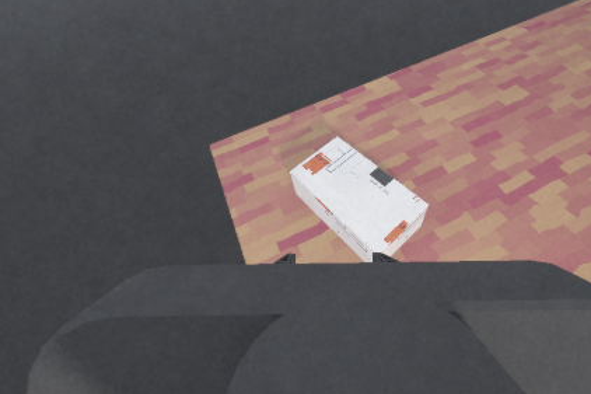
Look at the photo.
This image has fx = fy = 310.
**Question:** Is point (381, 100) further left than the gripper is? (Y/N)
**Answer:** N

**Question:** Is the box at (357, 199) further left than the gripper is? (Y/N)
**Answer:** N

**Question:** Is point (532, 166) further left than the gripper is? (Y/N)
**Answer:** N

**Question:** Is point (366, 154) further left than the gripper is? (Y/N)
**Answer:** N

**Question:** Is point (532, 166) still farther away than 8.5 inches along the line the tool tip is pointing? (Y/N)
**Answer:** Y

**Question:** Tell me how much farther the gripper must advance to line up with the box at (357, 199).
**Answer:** Close to 20 centimeters.

